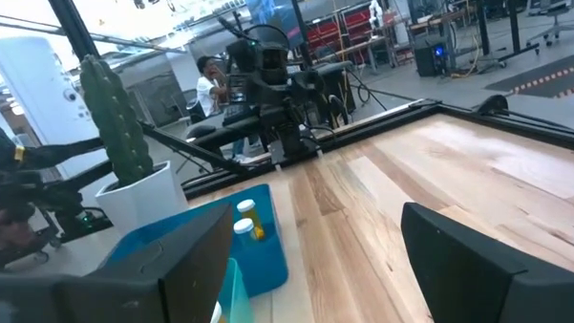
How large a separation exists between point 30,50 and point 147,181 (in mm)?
4718

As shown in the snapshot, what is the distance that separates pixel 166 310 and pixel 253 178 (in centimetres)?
72.9

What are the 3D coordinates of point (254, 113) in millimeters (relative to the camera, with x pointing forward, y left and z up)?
(1293, 136, 202)

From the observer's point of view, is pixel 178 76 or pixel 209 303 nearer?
pixel 209 303

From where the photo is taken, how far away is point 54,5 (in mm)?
617

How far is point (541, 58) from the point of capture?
420.3cm

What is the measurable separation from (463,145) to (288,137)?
375mm

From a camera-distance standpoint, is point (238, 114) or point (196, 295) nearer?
point (196, 295)

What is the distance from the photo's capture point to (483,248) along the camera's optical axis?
69 mm

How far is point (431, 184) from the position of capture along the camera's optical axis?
47.2 cm

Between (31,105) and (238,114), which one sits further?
(31,105)

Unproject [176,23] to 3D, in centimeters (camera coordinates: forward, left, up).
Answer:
(461.3, 167.4, 208.3)

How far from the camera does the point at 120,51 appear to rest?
15.185 feet

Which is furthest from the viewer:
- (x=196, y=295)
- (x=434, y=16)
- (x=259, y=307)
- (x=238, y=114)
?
(x=434, y=16)

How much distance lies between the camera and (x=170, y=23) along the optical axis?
4.610m

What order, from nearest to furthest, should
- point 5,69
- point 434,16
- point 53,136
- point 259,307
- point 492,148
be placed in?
1. point 259,307
2. point 492,148
3. point 5,69
4. point 53,136
5. point 434,16

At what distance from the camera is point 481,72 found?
453.9 centimetres

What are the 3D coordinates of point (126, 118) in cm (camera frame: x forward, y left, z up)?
(53.1, 27.9, 7.6)

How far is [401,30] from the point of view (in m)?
5.445

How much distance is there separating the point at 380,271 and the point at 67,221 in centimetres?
81.5

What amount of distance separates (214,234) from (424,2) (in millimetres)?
6208

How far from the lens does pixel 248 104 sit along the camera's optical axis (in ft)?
1.907

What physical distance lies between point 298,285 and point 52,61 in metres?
5.008
